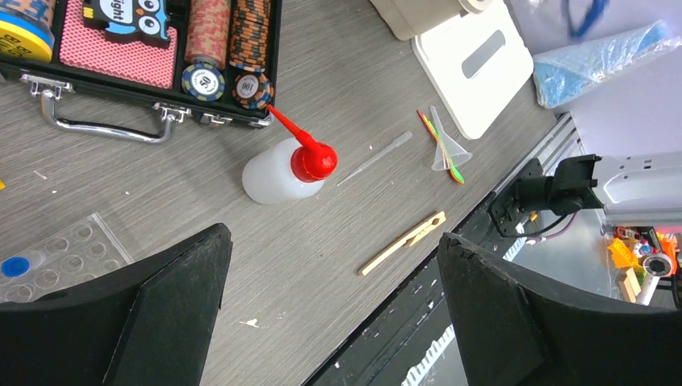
In this image, the depth of the point at <374, 24> is roughly 52.5 centimetres.
From where the picture was taken, the point at <258, 317> is about 39.3 centimetres away.
Relative to the point at <155, 139>, the point at <648, 158> is further back by 15.0 centimetres.
The straight-line distance between the point at <30, 82> and the point at <282, 324> is 33.2 centimetres.
Of the point at <282, 324> and the point at <30, 82>, the one in front from the camera's view is the point at <30, 82>.
The vector from the point at <374, 24> to the point at <223, 139> has a length of 30.0 centimetres.
Measured from the camera, the point at <223, 139> is 39.1 centimetres away.
Taking depth into account, the point at <155, 139> and the point at <258, 317> are 22.0 centimetres apart.
